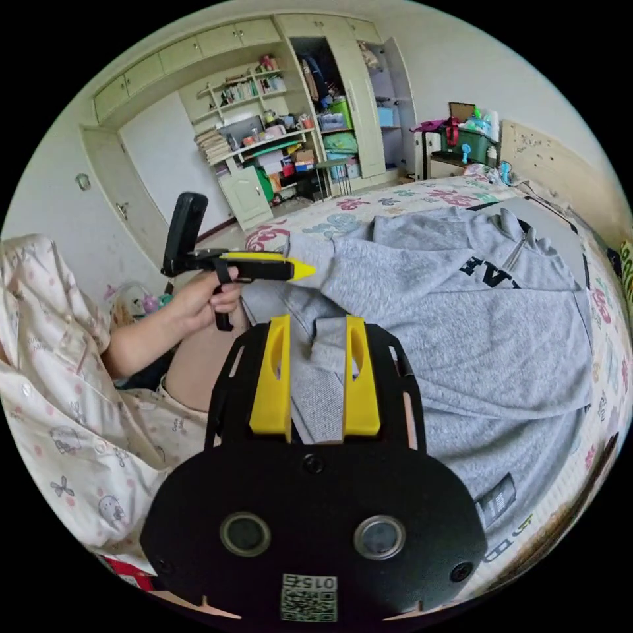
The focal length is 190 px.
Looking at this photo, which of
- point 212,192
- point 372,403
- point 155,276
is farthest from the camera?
point 212,192

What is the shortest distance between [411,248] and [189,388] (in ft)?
1.704

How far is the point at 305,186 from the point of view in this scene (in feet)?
6.591

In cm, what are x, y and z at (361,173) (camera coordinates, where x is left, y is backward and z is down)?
(-56.7, -199.1, -196.9)

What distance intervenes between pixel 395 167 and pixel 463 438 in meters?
3.295

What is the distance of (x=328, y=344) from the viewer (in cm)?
22.0

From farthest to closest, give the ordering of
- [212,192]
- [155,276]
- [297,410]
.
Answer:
1. [212,192]
2. [155,276]
3. [297,410]

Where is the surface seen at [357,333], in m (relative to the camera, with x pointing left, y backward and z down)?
(-0.021, -0.101, 0.007)

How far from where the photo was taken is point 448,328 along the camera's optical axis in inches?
8.65

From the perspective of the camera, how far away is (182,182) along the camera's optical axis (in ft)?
5.513

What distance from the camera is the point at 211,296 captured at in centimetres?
23.1

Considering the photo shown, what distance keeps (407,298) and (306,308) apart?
151 mm

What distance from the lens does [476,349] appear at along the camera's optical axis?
190mm

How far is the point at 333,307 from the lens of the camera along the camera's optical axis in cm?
28.2

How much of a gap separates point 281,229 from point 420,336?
51.8 centimetres

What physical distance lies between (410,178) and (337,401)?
2.752 m

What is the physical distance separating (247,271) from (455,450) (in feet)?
1.012

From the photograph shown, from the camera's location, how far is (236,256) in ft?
0.690

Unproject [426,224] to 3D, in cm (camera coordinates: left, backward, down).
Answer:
(-27.6, -39.4, -24.7)

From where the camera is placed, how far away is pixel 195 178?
5.676 ft

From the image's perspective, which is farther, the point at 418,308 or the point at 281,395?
the point at 418,308

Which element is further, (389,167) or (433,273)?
(389,167)
